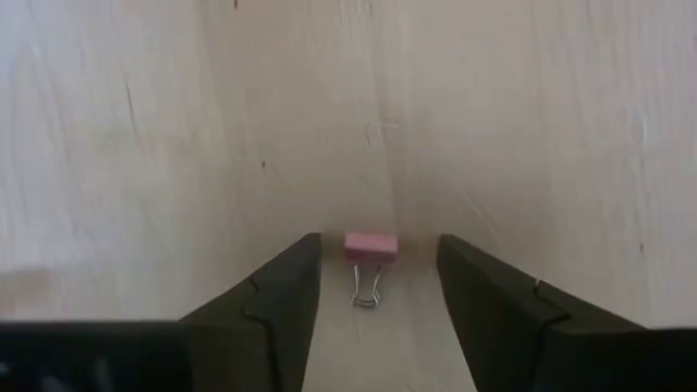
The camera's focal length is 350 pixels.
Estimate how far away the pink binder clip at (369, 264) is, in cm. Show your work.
Actual size ~ 2.3 cm
Opposite edges: (366, 307), (372, 234)
Size in the image = sqrt((372 - 366)**2 + (307 - 234)**2) = 73 px
Distance from the camera = focal length * actual size / size in the image = 350 * 2.3 / 73 = 11.0 cm
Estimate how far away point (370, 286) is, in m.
0.11
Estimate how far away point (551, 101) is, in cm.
9.7
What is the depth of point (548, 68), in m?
0.10
